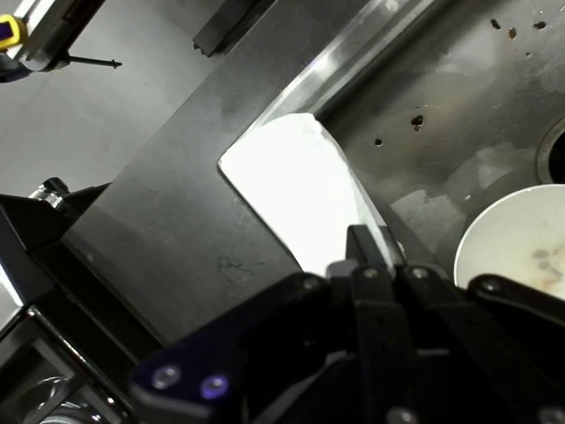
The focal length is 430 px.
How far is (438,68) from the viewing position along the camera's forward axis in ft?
1.51

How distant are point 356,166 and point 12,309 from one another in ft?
1.24

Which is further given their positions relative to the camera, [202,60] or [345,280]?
[202,60]

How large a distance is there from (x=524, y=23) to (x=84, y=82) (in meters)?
1.29

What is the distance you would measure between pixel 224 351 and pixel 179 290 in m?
0.37

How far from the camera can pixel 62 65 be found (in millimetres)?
538

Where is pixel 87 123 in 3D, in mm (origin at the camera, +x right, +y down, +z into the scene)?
(-623, -284, 1403)

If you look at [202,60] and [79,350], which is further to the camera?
[202,60]

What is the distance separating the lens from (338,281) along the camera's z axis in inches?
5.18

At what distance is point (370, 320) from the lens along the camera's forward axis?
97 mm

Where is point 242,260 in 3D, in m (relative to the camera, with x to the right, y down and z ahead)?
(-0.039, 0.048, 0.424)

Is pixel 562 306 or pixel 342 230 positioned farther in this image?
pixel 342 230

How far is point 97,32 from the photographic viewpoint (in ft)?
4.33

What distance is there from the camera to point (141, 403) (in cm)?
7.9

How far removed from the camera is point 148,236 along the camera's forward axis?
44.0 cm

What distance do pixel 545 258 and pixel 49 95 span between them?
4.804ft

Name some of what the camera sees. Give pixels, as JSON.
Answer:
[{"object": "white sheet", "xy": [306, 188]}]

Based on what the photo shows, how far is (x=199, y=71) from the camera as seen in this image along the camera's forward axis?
4.200ft
